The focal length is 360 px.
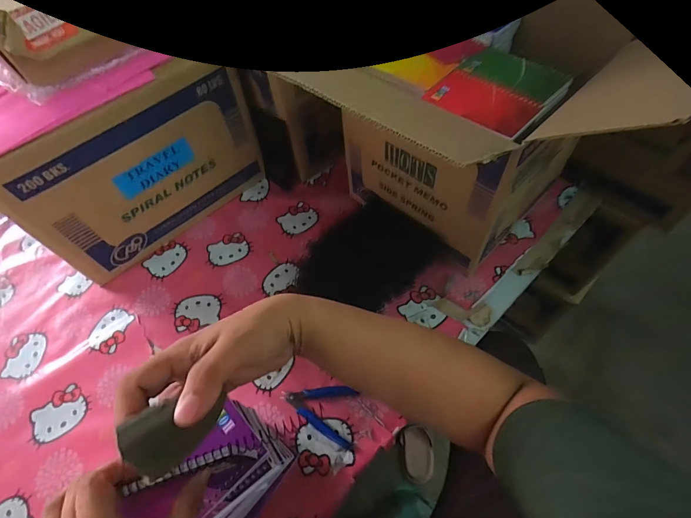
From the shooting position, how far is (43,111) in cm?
48.2

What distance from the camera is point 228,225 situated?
2.455ft

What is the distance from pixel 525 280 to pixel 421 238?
19.1 cm

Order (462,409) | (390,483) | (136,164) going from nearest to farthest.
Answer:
(462,409)
(136,164)
(390,483)

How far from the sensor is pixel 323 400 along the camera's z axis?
54.8cm

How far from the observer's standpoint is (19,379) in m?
0.597

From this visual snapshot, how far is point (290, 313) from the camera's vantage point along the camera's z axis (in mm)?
288

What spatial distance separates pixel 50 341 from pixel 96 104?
0.417 metres

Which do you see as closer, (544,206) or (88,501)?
(88,501)

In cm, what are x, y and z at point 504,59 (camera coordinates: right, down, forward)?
(22.1, -27.7, 49.9)

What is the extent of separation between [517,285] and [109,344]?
0.706 meters

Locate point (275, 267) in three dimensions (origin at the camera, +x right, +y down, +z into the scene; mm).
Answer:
(-133, 16, 686)

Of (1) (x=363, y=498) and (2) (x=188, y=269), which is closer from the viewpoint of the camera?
(2) (x=188, y=269)

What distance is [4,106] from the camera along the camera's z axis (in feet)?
1.584

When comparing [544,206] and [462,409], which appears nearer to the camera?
[462,409]

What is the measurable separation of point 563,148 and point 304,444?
0.588 m

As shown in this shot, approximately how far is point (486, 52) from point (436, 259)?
32.1cm

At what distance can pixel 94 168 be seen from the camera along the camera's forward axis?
0.545 m

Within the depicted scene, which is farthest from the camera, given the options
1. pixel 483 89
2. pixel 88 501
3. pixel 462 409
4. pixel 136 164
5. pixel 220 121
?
pixel 220 121

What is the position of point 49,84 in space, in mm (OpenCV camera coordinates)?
(-387, -229, 470)

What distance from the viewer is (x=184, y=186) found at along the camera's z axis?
0.679 metres

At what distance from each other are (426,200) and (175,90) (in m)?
0.432

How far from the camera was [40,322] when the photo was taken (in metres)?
0.654
